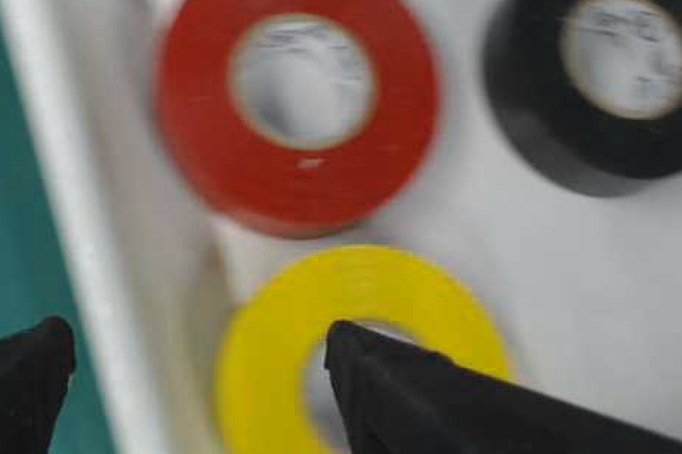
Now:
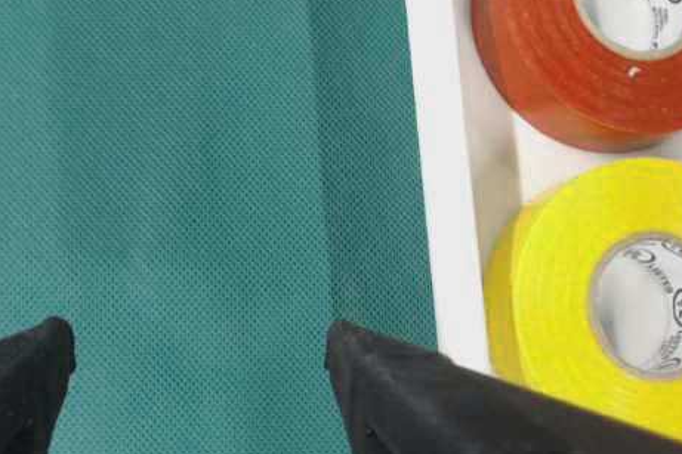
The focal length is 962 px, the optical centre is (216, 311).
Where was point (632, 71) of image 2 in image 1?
[309, 163]
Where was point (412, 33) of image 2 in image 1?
[55, 181]
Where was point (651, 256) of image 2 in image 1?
hidden
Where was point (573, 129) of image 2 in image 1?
[268, 225]
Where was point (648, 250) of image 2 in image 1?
hidden
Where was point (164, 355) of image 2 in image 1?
out of view
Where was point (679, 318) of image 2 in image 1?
hidden
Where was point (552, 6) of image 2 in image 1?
[220, 112]
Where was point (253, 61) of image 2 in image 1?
out of view
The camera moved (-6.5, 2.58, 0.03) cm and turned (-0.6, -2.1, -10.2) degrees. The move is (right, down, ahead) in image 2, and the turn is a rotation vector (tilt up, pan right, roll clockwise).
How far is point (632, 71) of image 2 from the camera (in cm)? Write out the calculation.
Same point in image 1: (309, 163)
Lens distortion: small
Corrected for the turn = (309, 163) rotated by (0.6, 2.1, 10.2) degrees = (371, 174)
Shift in x = 371 − 632 = -261 px
Pixels from centre = 371 − 216 = 155 px
Depth = (focal length × move right − pixels from centre × move ahead) / shift = (962 × (-6.5) − 155 × 0.03) / (-261) = (-6253 − 4.65) / (-261) = -6257.65 / (-261) = 24.0 cm
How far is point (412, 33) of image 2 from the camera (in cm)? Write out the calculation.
Same point in image 1: (55, 181)
Lens distortion: small
Corrected for the turn = (55, 181) rotated by (0.6, 2.1, 10.2) degrees = (117, 148)
Shift in x = 117 − 412 = -295 px
Pixels from centre = 117 − 216 = -99 px
Depth = (focal length × move right − pixels from centre × move ahead) / shift = (962 × (-6.5) − (-99) × 0.03) / (-295) = (-6253 − (-2.97)) / (-295) = -6250.03 / (-295) = 21.2 cm
